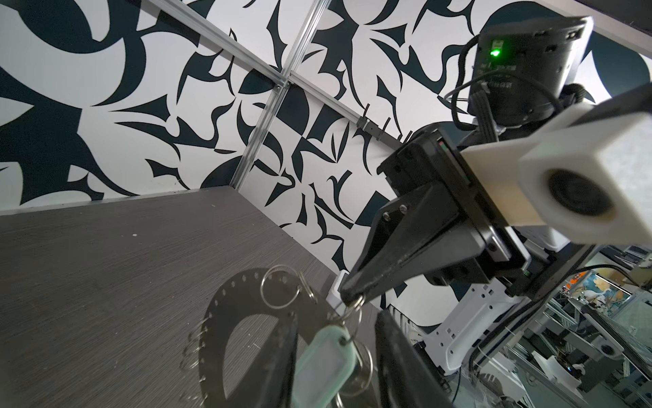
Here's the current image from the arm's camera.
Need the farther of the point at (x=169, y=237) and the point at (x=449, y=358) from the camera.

The point at (x=169, y=237)

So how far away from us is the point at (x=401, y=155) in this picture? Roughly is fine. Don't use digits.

Fifteen centimetres

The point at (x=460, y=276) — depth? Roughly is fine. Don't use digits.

Seventeen centimetres

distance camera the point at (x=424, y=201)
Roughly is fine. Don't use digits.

Thirteen centimetres

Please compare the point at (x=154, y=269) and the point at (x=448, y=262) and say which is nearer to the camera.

The point at (x=448, y=262)

